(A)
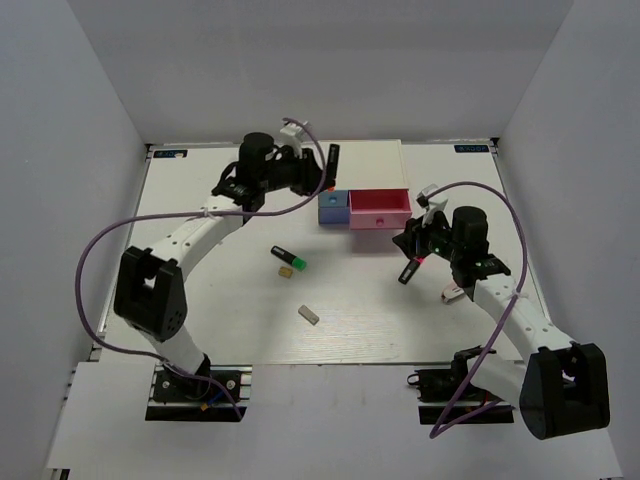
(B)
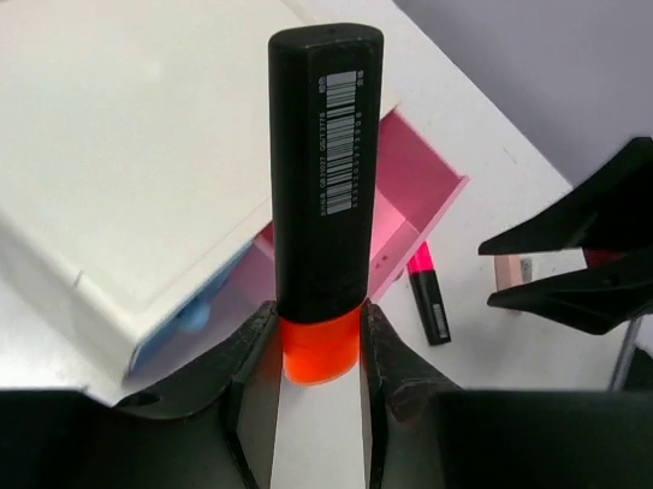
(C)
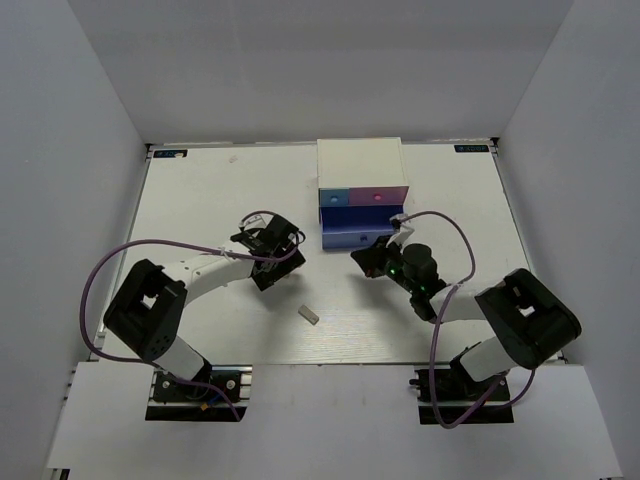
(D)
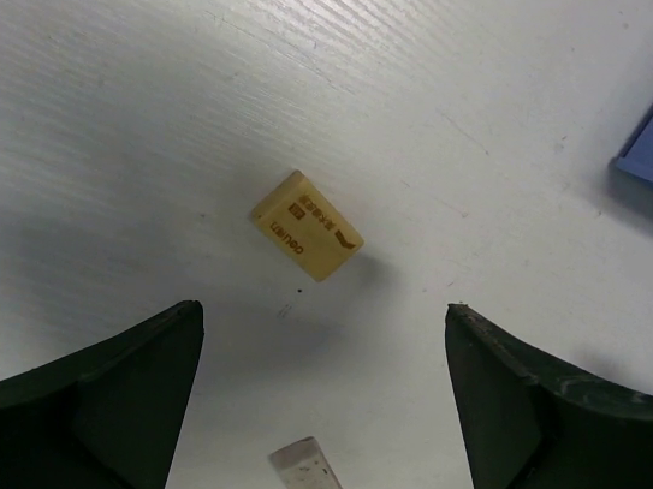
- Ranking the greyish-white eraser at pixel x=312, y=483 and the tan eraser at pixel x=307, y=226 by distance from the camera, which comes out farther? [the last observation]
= greyish-white eraser
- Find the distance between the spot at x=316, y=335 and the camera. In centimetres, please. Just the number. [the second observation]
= 13.1
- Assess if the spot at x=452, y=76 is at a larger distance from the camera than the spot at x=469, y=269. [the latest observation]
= No.
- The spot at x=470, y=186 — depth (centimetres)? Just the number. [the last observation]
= 17.7
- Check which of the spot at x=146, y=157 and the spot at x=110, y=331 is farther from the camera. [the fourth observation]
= spot at x=110, y=331
